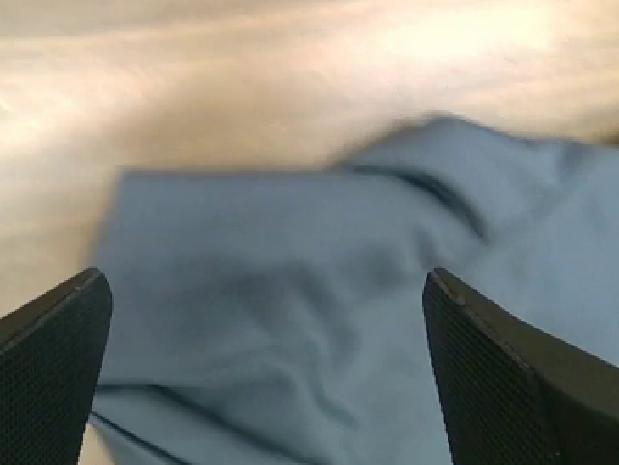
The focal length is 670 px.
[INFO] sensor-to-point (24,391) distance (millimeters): 103
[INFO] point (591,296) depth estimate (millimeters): 245
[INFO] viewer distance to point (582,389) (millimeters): 82
